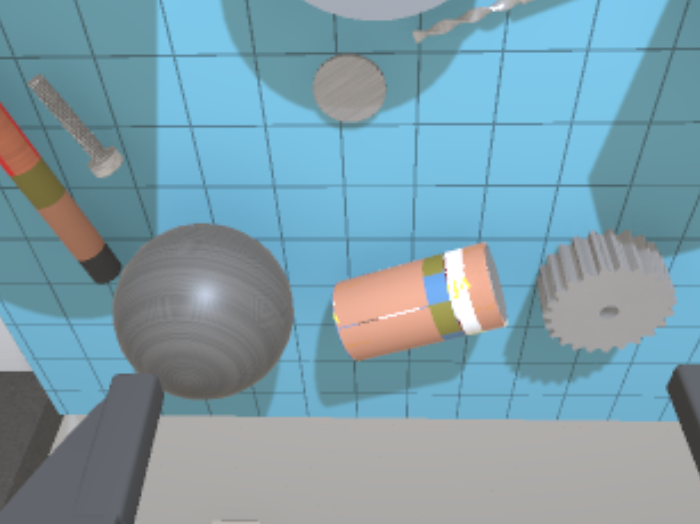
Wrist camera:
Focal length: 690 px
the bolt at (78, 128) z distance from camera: 0.232 m
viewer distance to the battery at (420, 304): 0.253 m
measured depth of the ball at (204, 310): 0.223 m
